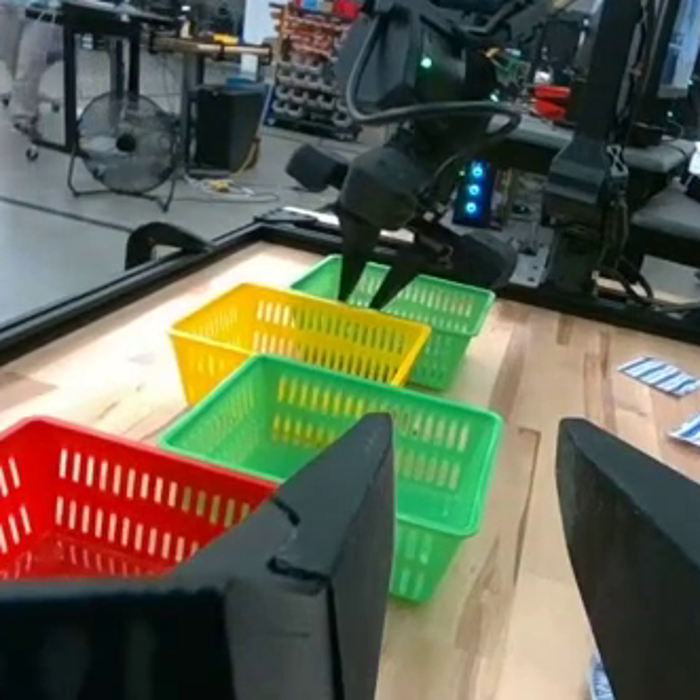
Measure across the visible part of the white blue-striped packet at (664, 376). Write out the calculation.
Physical span ~ 6.2 cm
Opposite edges: (630, 362), (694, 389)
Apparent span = sqrt((694 - 630)**2 + (389 - 362)**2) = 69 px
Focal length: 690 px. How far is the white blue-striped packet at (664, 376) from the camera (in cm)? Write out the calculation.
Depth = focal length * physical span / apparent span = 690 * 6.2 / 69 = 62.0 cm
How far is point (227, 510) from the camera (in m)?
0.31
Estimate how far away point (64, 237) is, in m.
2.73
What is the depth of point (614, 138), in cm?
69.3
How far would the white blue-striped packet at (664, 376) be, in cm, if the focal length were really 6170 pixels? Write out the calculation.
Depth = focal length * physical span / apparent span = 6170 * 6.2 / 69 = 554.4 cm
